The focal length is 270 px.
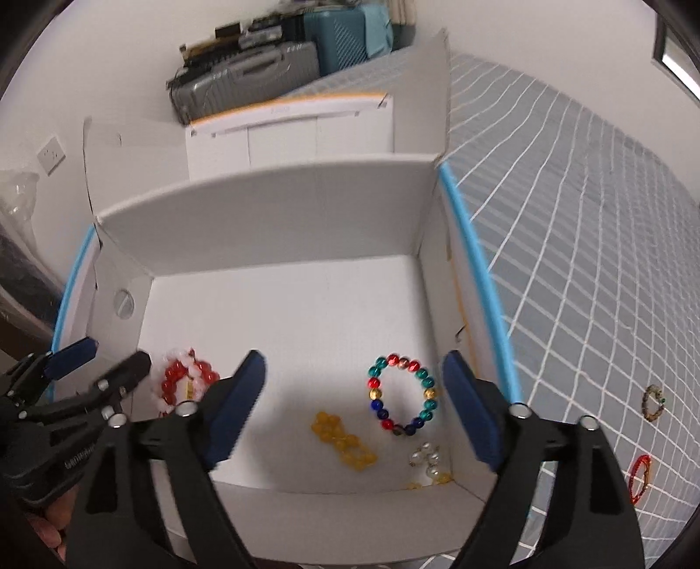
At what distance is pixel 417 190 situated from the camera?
0.198 metres

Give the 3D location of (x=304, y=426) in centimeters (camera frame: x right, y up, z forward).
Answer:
(-4.3, -11.5, 19.7)

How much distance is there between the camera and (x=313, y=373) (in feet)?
0.721

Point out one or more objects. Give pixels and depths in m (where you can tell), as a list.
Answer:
- bed (569, 245): 0.294 m
- yellow bracelet (344, 442)

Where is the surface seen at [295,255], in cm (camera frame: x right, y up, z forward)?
(-6.2, 3.0, 26.3)

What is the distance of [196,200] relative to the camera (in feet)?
0.608

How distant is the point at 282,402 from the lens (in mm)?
208

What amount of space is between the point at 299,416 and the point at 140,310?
0.228m

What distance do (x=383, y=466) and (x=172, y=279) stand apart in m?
0.300

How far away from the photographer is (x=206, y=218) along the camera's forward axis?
20.4 centimetres

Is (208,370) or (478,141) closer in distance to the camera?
(208,370)

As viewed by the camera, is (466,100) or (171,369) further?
(466,100)

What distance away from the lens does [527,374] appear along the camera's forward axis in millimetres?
208

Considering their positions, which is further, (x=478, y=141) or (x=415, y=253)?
(x=478, y=141)

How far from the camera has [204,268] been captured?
26.8 centimetres

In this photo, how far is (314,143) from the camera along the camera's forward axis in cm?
36.1

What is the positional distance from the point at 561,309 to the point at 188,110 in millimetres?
874

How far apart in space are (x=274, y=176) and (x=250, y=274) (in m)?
0.125
